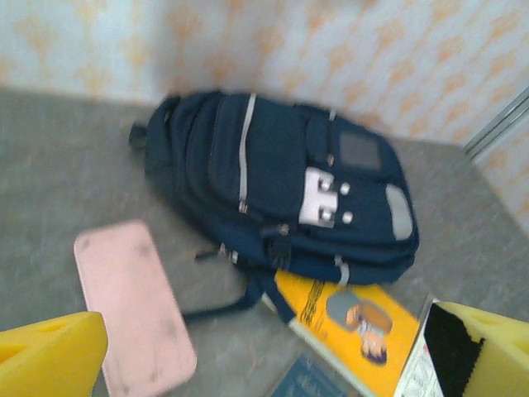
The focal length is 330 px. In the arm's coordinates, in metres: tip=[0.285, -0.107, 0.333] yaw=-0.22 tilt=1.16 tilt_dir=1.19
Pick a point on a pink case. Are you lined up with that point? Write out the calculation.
Pink case: pixel (151, 357)
Going straight down, the gripper lands: below the picture
Offset right in the picture ~ -0.027 m
Offset up in the picture ~ 0.052 m
Picture right, in the arm's axes = (cos(yaw), sin(yaw)) = (cos(-0.22), sin(-0.22)) = (0.976, -0.218)
Picture up, in the arm's axes = (-sin(yaw), cos(yaw)) = (0.218, 0.976)
Move = offset right * picture right + offset up * picture up = -0.027 * (0.976, -0.218) + 0.052 * (0.218, 0.976) = (-0.015, 0.057) m
Target = tip + move = (0.285, -0.107) + (-0.015, 0.057) = (0.270, -0.050) m
Distance to move = sqrt((-0.015)**2 + 0.057**2) = 0.059 m
Lined up (within 0.02 m)? 0.059 >= 0.02, so no
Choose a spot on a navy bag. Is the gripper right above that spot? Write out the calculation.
Navy bag: pixel (298, 190)
Going straight down, the gripper lands: below the picture
Offset right in the picture ~ 0.143 m
Offset up in the picture ~ 0.295 m
Picture right, in the arm's axes = (cos(yaw), sin(yaw)) = (cos(-0.22), sin(-0.22)) = (0.976, -0.218)
Picture up, in the arm's axes = (-sin(yaw), cos(yaw)) = (0.218, 0.976)
Move = offset right * picture right + offset up * picture up = 0.143 * (0.976, -0.218) + 0.295 * (0.218, 0.976) = (0.204, 0.257) m
Target = tip + move = (0.285, -0.107) + (0.204, 0.257) = (0.489, 0.150) m
Distance to move = sqrt(0.204**2 + 0.257**2) = 0.328 m
Lined up (within 0.02 m)? 0.328 >= 0.02, so no
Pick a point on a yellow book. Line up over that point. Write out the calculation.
Yellow book: pixel (355, 326)
Going straight down, the gripper lands: below the picture
Offset right in the picture ~ 0.234 m
Offset up in the picture ~ 0.113 m
Picture right, in the arm's axes = (cos(yaw), sin(yaw)) = (cos(-0.22), sin(-0.22)) = (0.976, -0.218)
Picture up, in the arm's axes = (-sin(yaw), cos(yaw)) = (0.218, 0.976)
Move = offset right * picture right + offset up * picture up = 0.234 * (0.976, -0.218) + 0.113 * (0.218, 0.976) = (0.253, 0.059) m
Target = tip + move = (0.285, -0.107) + (0.253, 0.059) = (0.538, -0.048) m
Distance to move = sqrt(0.253**2 + 0.059**2) = 0.260 m
Already lined up (within 0.02 m)? 0.260 >= 0.02, so no
